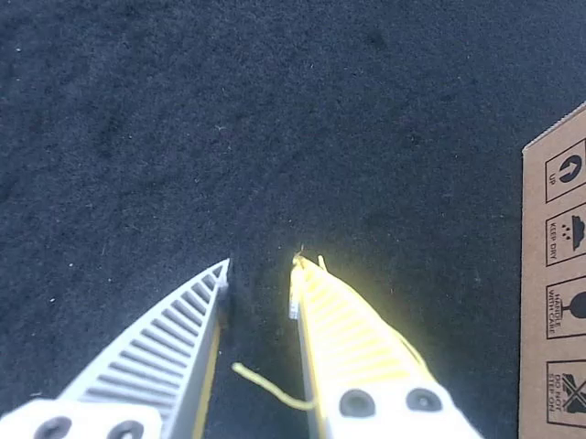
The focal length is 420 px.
From the lens, the spot at pixel (390, 137) is about 8 in away.
The estimated depth of the spot at pixel (581, 392) from the camera is 6 in.
As far as I can tell, the spot at pixel (293, 341) is 7 in from the camera.
Between the spot at pixel (581, 392) and the spot at pixel (267, 330), the distance is 5 in.
The real-world distance between the spot at pixel (232, 356) and the spot at pixel (390, 137) is approximately 5 in.
From the lens, the spot at pixel (144, 262) is about 7 in away.
Looking through the camera, the spot at pixel (267, 330) is about 7 in away.
A straight line from the spot at pixel (293, 341) to the spot at pixel (144, 262) would be 3 in long.
